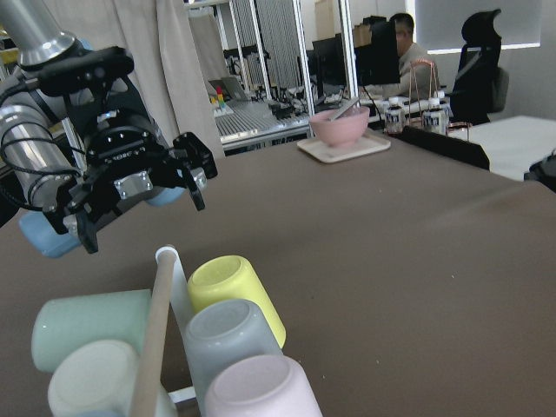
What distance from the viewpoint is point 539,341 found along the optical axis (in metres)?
0.410

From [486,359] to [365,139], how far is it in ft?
3.152

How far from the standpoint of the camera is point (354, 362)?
0.431 m

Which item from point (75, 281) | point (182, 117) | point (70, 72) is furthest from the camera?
point (182, 117)

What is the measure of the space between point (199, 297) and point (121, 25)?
1.795 metres

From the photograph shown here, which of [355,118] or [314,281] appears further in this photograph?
[355,118]

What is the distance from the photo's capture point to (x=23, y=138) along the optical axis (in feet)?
1.493

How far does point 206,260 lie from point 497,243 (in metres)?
0.472

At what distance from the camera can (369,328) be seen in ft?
1.562

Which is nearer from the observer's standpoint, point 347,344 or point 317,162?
point 347,344

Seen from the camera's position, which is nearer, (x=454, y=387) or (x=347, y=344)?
(x=454, y=387)

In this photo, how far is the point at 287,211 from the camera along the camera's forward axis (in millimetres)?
861

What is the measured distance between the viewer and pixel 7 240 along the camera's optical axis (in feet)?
3.375

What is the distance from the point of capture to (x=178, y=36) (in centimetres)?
183.5

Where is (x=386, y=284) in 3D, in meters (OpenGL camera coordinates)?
(0.147, -0.106, -0.551)

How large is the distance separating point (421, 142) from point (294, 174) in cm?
36.6

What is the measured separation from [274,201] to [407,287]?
45.7 centimetres

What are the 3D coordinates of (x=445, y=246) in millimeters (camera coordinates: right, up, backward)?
(253, -60, -613)

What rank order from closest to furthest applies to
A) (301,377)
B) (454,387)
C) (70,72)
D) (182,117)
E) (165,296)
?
(301,377) → (165,296) → (70,72) → (454,387) → (182,117)

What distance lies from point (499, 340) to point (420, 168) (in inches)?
23.48

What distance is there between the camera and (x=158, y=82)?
1.852 meters

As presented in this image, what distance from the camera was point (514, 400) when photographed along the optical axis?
35.5 centimetres

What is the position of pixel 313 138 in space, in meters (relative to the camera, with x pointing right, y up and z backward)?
(0.121, 0.245, -1.430)
